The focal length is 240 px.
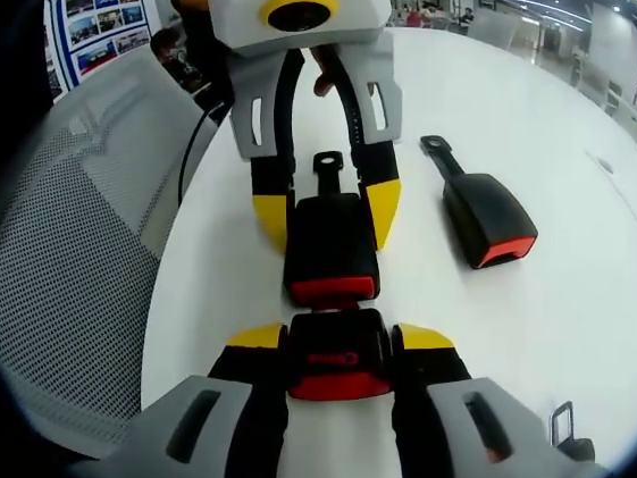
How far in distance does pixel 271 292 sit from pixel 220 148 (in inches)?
8.87

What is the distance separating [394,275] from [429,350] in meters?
0.07

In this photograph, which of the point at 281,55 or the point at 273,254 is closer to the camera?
the point at 281,55

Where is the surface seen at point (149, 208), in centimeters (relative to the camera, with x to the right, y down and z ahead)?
(-25.5, -4.1, 29.4)

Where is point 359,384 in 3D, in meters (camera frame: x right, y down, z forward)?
(0.017, 0.064, 0.091)

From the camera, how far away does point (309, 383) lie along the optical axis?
9.4cm

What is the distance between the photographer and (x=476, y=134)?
0.22 metres

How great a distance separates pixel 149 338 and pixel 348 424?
0.492 feet

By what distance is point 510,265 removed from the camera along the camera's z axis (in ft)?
0.42

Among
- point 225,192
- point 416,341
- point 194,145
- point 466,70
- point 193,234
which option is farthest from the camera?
point 466,70

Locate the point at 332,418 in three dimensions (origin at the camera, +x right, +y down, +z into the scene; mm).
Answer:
(6, 94, 100)

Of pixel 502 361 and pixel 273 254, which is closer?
pixel 502 361

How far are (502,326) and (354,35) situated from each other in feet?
0.58

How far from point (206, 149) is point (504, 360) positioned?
401 mm

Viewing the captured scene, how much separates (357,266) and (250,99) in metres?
0.11

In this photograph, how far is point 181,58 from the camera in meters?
0.98

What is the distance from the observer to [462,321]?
0.383 feet

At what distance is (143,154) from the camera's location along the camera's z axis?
261 millimetres

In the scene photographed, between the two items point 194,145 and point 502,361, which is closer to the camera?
point 502,361

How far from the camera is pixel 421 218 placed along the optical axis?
166mm

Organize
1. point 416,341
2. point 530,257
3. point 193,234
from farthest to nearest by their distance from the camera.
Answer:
point 193,234, point 530,257, point 416,341

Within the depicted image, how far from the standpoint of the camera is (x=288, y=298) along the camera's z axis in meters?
0.15

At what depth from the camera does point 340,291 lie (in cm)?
12.1
